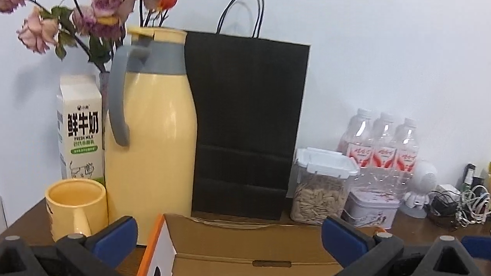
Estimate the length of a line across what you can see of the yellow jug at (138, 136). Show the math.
Physical span ≈ 13.2 cm
Edge pixels: (105, 136), (196, 136)
Apparent span = 196 − 105 = 91 px
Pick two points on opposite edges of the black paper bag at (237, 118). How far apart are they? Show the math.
Physical span ≈ 32.9 cm
Edge pixels: (226, 214), (248, 37)
Apparent span = √((248 − 226)² + (214 − 37)²) = 178 px
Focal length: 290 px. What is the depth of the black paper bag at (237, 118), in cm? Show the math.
Distance = focal length × physical span / apparent span = 290 × 32.9 / 178 = 53.6 cm
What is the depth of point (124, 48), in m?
0.31
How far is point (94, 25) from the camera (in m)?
0.38
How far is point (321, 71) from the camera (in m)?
0.59
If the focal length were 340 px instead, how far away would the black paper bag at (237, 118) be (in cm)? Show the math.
Distance = focal length × physical span / apparent span = 340 × 32.9 / 178 = 62.8 cm
